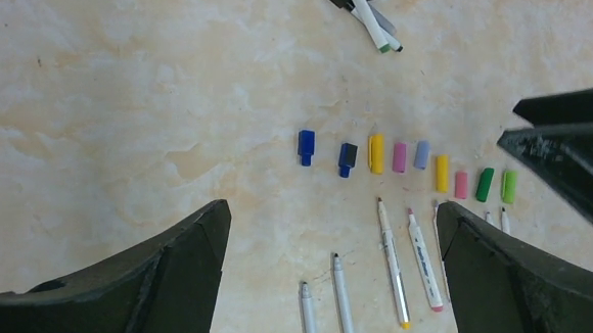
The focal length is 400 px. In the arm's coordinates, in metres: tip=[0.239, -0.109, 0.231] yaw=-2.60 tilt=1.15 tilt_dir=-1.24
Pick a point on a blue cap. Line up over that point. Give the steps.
Blue cap: pixel (308, 137)
Spot straight below the gripper: (230, 237)
Offset right in the picture ≈ 0.065 m
Offset up in the picture ≈ 0.094 m
Picture right, in the arm's axes = (cos(yaw), sin(yaw)) = (cos(-2.60), sin(-2.60)) = (-0.857, -0.516)
Picture up, in the arm's axes = (-sin(yaw), cos(yaw)) = (0.516, -0.857)
Move = offset right * picture right + offset up * picture up = 0.065 * (-0.857, -0.516) + 0.094 * (0.516, -0.857) = (-0.007, -0.114) m
Goal = tip + move = (0.239, -0.109) + (-0.007, -0.114) = (0.232, -0.223) m
Distance to move = sqrt((-0.007)^2 + (-0.114)^2) = 0.114 m
Lined up before the move (within 0.02 m)? 0.114 >= 0.02, so no
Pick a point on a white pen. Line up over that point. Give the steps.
White pen: pixel (339, 280)
Spot straight below the gripper: (230, 237)
Offset right in the picture ≈ 0.103 m
Offset up in the picture ≈ -0.038 m
Picture right, in the arm's axes = (cos(yaw), sin(yaw)) = (cos(-2.60), sin(-2.60)) = (-0.857, -0.516)
Picture up, in the arm's axes = (-sin(yaw), cos(yaw)) = (0.516, -0.857)
Move = offset right * picture right + offset up * picture up = 0.103 * (-0.857, -0.516) + (-0.038) * (0.516, -0.857) = (-0.108, -0.021) m
Goal = tip + move = (0.239, -0.109) + (-0.108, -0.021) = (0.131, -0.130) m
Distance to move = sqrt((-0.108)^2 + (-0.021)^2) = 0.110 m
Lined up before the move (within 0.02 m)? 0.110 >= 0.02, so no
